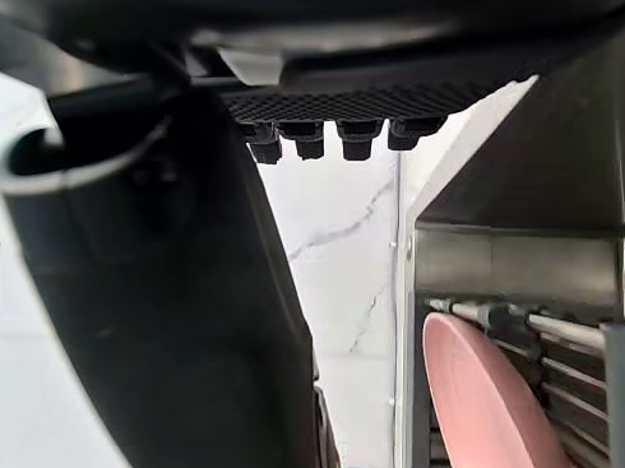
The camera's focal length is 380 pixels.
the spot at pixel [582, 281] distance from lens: 0.344 meters
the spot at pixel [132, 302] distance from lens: 0.053 meters
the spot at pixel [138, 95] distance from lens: 0.051 meters
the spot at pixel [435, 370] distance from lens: 0.310 meters
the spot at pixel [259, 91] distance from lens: 0.063 meters
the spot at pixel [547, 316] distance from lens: 0.178 meters
